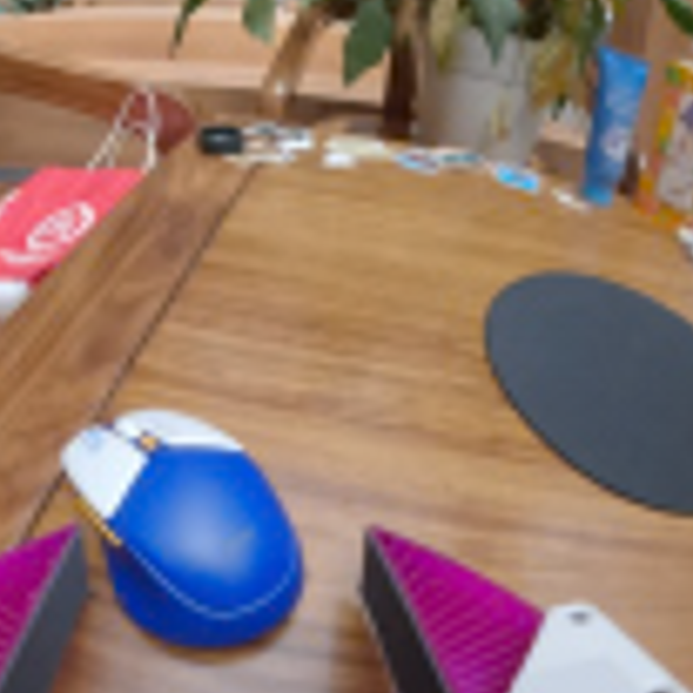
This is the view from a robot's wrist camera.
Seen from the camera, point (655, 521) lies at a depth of 9.8 in.
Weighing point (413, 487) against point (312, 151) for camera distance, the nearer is point (413, 487).
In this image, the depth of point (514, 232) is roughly 18.5 in.
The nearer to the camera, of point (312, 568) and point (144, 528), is point (144, 528).
